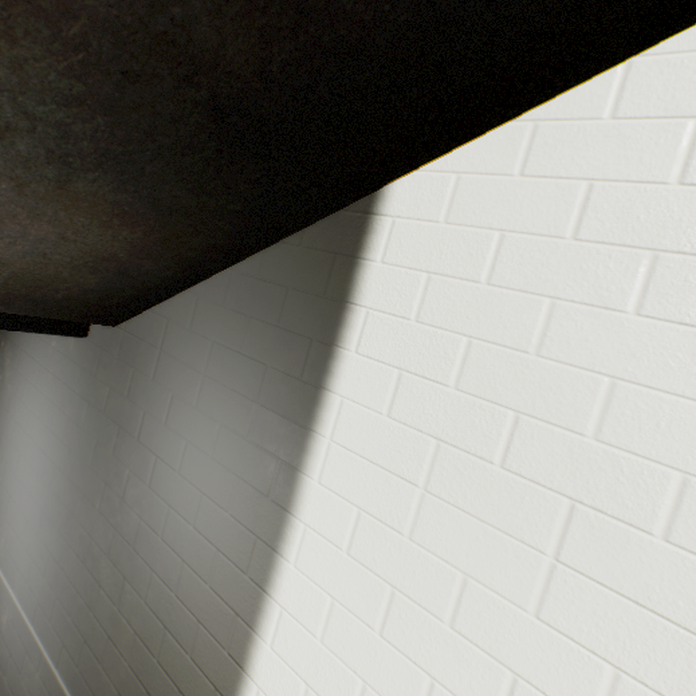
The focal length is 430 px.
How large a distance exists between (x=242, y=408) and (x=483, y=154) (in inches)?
53.4

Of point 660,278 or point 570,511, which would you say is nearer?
point 660,278

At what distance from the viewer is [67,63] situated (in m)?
0.95

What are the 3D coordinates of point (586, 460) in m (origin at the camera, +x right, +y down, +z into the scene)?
(0.62, 0.29, 1.08)

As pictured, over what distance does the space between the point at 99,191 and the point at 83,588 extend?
2280mm

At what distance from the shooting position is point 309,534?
1597mm

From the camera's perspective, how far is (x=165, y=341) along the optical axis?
228cm

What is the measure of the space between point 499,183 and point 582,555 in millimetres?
1067

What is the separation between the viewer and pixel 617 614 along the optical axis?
3.31 feet

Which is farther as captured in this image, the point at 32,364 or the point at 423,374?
the point at 32,364

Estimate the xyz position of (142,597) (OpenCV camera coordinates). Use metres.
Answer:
(-1.00, 1.22, 2.18)

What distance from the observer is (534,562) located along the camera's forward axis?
1130 millimetres

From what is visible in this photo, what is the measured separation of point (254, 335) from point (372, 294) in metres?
0.62

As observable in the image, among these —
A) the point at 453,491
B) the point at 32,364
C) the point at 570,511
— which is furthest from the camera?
the point at 32,364

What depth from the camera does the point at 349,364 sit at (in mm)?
1560

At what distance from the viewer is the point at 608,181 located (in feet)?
3.62

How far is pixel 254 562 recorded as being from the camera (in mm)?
1750

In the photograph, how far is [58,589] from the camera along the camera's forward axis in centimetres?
270

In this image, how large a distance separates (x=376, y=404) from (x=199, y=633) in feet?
4.41

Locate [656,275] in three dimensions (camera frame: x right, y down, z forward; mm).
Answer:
(768, -180, 1020)

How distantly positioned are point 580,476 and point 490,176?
910 mm

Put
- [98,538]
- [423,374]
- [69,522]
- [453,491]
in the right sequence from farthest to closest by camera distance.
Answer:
1. [69,522]
2. [98,538]
3. [423,374]
4. [453,491]

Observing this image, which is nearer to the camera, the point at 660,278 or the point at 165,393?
the point at 660,278
